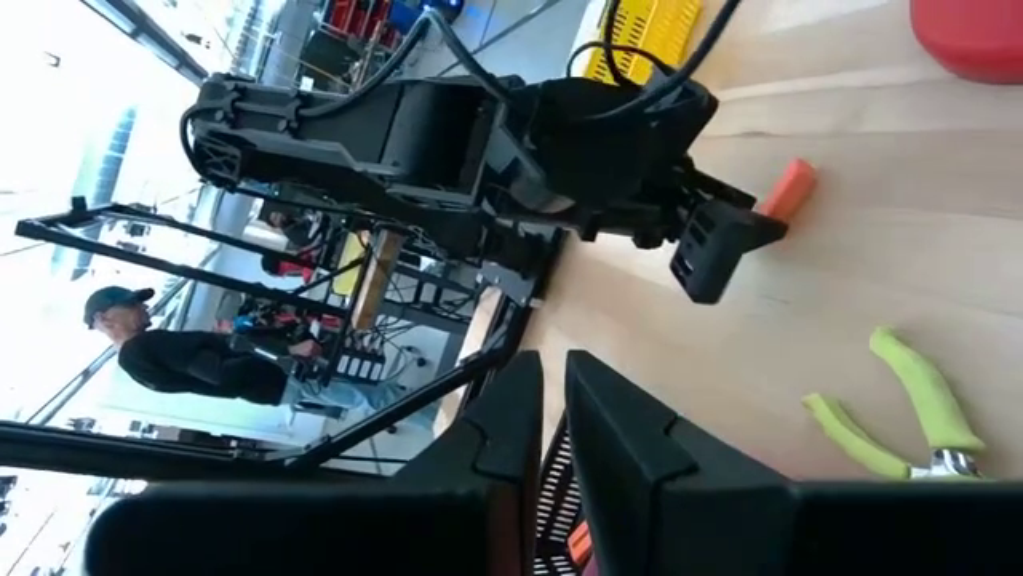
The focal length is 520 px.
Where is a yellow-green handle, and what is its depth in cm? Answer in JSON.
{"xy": [943, 421], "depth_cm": 24.2}
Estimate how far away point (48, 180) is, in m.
3.856
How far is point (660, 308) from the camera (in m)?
0.472
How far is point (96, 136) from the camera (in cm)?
415.8
